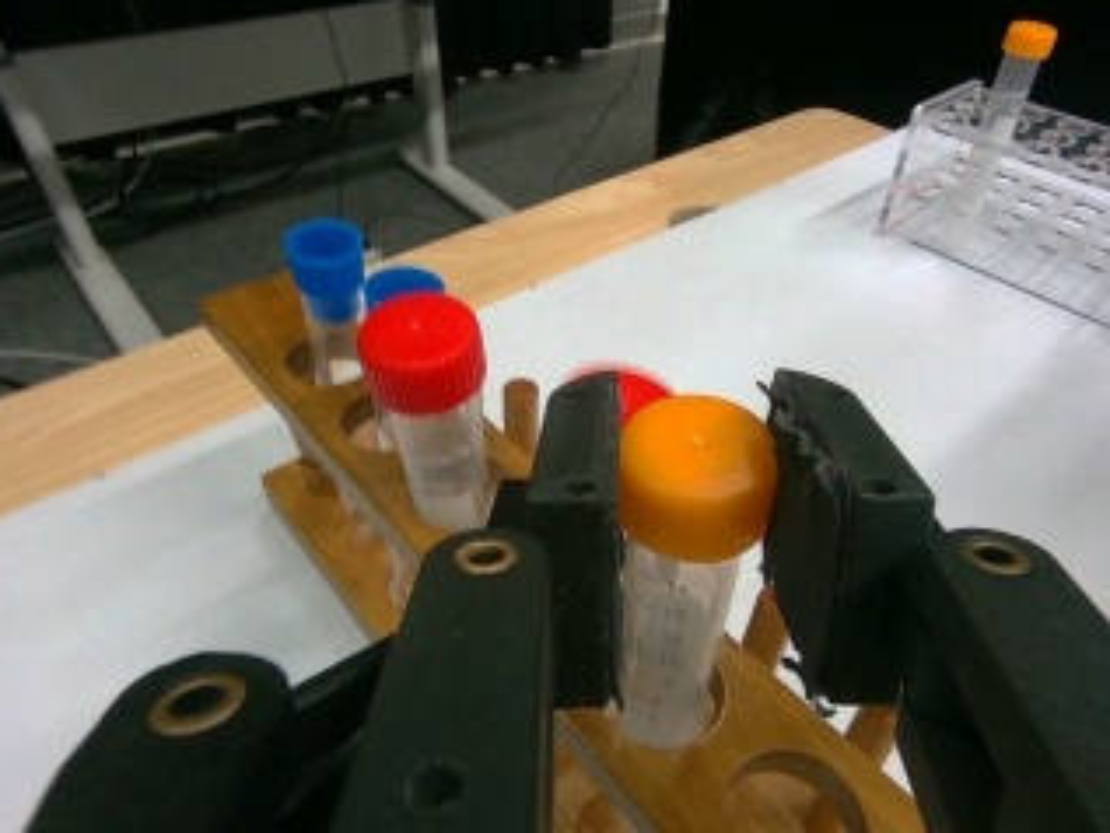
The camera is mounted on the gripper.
What gripper opening do I need for the blue cap near (320, 243)? Don't use digits. -> Fifteen millimetres
Please report the distance between the lens and the blue cap near (320, 243). Don't use digits. -> One hundred sixty-seven millimetres
Estimate the actual length of the blue cap near (320, 243). Don't use digits. -> Twenty-three millimetres
